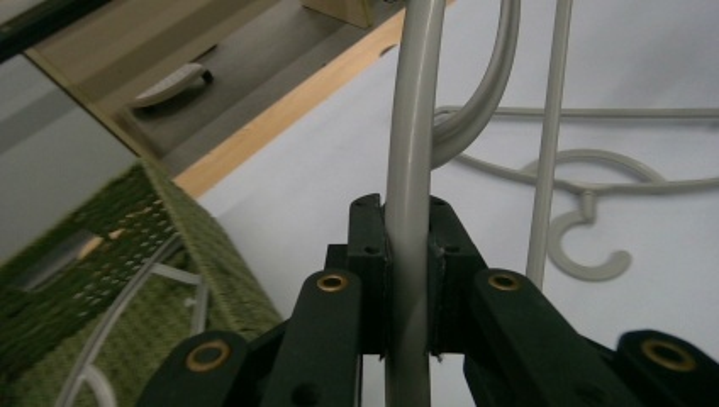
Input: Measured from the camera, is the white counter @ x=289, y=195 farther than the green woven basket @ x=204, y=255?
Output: yes
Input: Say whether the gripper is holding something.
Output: Yes, the gripper has something between its jaws.
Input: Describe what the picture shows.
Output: A black gripper holds a pale grey plastic hanger above a white surface with another hanger lying on it, beside a green woven basket that also has a pale item inside.
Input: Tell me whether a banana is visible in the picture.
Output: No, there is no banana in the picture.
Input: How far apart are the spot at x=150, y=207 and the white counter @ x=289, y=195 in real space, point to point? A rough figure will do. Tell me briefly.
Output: 15 centimeters
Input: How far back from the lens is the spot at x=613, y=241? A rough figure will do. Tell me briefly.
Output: Around 31 centimeters.
